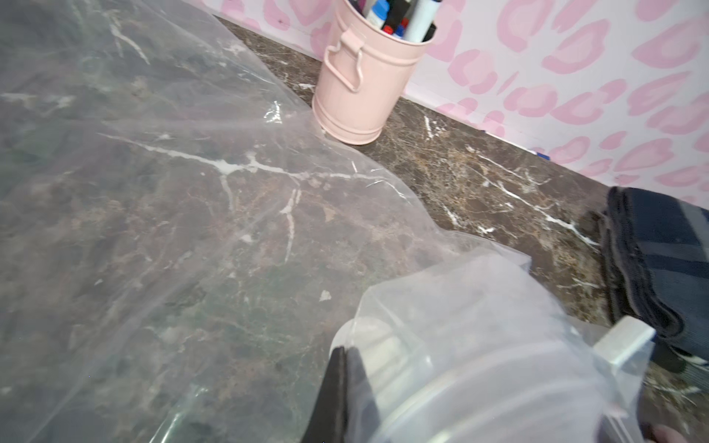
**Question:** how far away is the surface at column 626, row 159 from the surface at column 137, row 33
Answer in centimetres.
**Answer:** Looks like 75.0 centimetres.

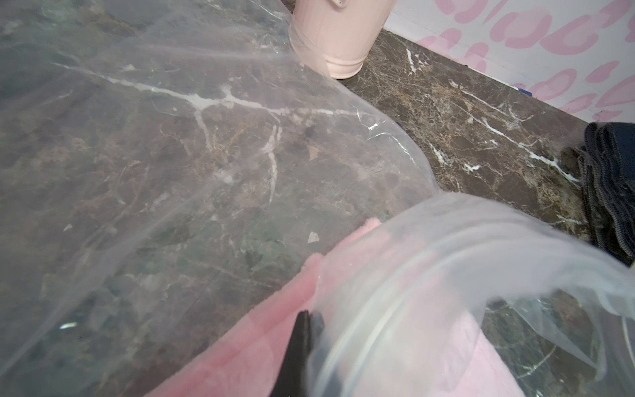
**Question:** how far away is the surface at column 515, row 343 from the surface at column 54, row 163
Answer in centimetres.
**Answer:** Looks like 38.7 centimetres.

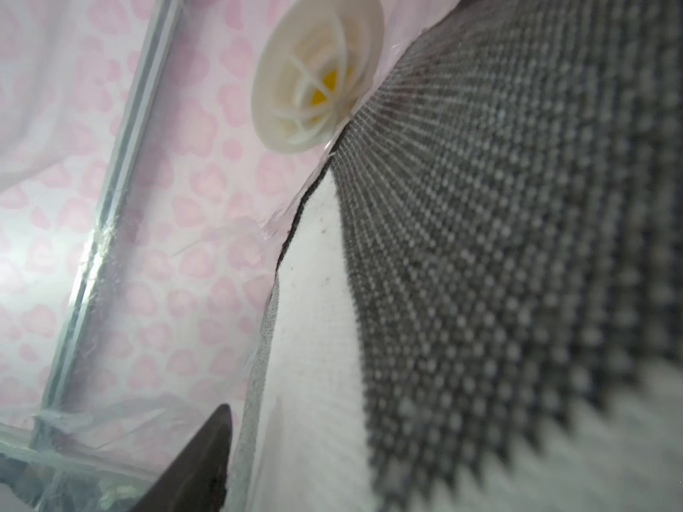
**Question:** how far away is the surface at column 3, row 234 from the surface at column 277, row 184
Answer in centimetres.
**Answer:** Looks like 48.2 centimetres.

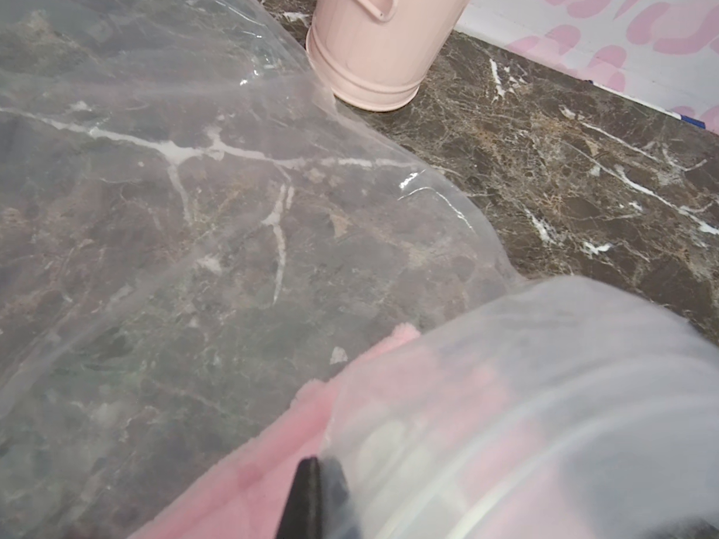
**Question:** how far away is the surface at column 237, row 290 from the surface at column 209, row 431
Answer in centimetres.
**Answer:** Looks like 6.5 centimetres.

